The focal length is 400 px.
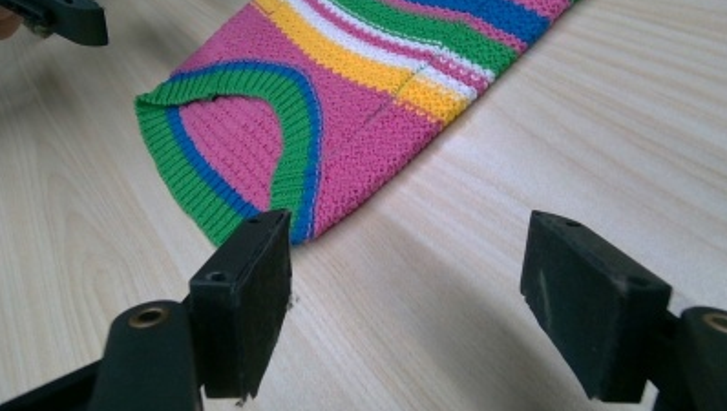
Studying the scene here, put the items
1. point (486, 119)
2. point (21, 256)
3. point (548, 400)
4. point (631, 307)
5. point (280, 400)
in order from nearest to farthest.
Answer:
point (631, 307)
point (548, 400)
point (280, 400)
point (486, 119)
point (21, 256)

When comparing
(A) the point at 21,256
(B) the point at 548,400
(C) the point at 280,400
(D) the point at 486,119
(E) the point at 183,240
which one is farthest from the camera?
(A) the point at 21,256

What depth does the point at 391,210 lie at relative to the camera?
6.26 inches

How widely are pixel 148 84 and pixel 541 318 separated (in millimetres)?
264

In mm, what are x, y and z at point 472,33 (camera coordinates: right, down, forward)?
(48, -76, 175)

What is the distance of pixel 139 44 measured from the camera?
0.28 meters

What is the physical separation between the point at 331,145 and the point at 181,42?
0.532 ft

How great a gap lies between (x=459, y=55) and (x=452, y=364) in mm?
126

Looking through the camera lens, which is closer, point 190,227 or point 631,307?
point 631,307

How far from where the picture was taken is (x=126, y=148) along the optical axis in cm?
23.3

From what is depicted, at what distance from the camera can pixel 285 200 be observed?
0.17 m

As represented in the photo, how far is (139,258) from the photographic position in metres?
0.19

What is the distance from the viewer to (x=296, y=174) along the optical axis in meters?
0.17

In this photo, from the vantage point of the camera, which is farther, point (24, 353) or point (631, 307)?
point (24, 353)

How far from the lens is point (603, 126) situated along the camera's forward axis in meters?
0.14

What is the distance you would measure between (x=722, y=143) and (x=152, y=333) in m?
0.17

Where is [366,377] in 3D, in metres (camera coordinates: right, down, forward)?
(0.001, 0.058, 0.134)

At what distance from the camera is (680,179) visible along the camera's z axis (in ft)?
0.42

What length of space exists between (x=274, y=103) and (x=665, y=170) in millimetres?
166

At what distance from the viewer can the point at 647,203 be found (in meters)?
0.13

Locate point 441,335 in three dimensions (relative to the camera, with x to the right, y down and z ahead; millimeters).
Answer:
(26, 43, 132)

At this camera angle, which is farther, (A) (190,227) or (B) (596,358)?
(A) (190,227)

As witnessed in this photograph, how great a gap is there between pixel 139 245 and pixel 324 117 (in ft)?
0.36
